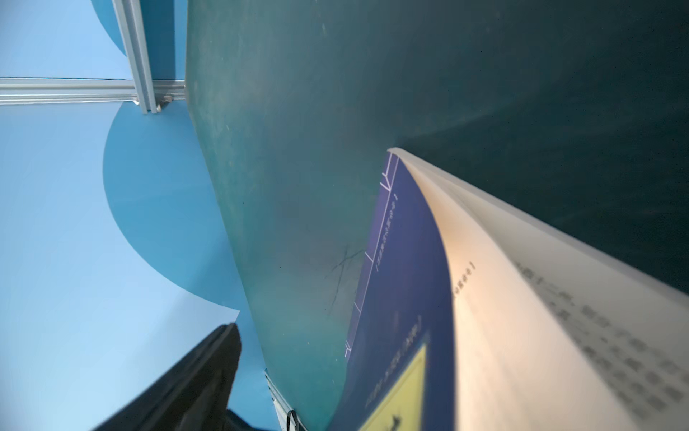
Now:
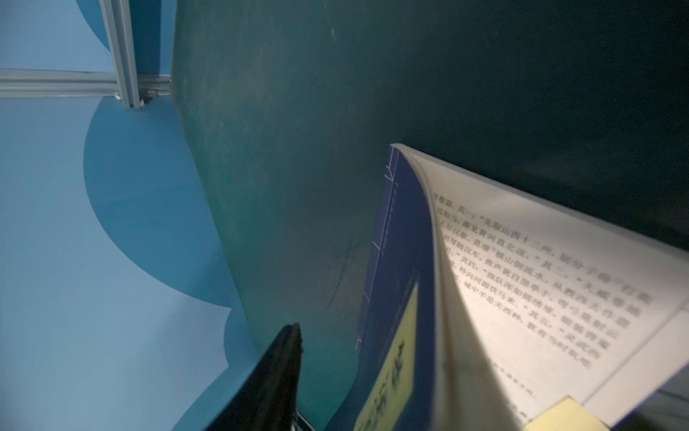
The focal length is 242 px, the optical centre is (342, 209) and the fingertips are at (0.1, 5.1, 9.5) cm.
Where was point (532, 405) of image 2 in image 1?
out of view
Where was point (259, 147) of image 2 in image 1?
[260, 149]
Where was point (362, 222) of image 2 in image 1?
[357, 231]
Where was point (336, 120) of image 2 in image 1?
[330, 121]
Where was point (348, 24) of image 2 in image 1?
[339, 17]
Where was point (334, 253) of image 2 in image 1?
[331, 262]
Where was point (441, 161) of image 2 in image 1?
[441, 171]
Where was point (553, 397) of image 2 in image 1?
out of view
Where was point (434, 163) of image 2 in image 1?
[435, 174]
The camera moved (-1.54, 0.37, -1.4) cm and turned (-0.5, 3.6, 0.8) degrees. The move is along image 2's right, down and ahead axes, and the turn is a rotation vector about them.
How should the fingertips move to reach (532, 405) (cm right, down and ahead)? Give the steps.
In image 1: out of view, so can't triangulate
Depth by eye ≈ 12.0 cm
Right of the camera ≈ 9.4 cm
Down from the camera ≈ 9.1 cm
Offset = (right, down, depth) - fingertips = (9.4, 9.1, 12.0) - (0.1, 5.1, 9.5) = (9.3, 4.0, 2.5) cm
Would the fingertips close on that exact spot? no
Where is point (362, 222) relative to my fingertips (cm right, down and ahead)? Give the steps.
In image 1: (357, 231)
Lens distortion: small
Without the rotation = (357, 231) rotated by (0.5, -3.6, -0.8) degrees = (342, 229)
Shift in x = 342 - 362 = -20 px
Pixels from centre = 342 - 342 = 0 px
Depth = (focal length · move right - pixels from centre · move ahead) / shift = (242 · (-1.54) - 0 · (-1.4)) / (-20) = (-372.68 - 0) / (-20) = -372.68 / (-20) = 18.6 cm
Right of the camera = (x - centre x) · depth / focal length = (362 - 342) · 18.6 / 242 = 1.5 cm
Down from the camera = (y - centre y) · depth / focal length = (222 - 209) · 18.6 / 242 = 1.0 cm
Offset = (right, down, depth) - fingertips = (1.5, 1.0, 18.6) - (0.1, 5.1, 9.5) = (1.4, -4.1, 9.1) cm
Would the fingertips close on that exact spot? no
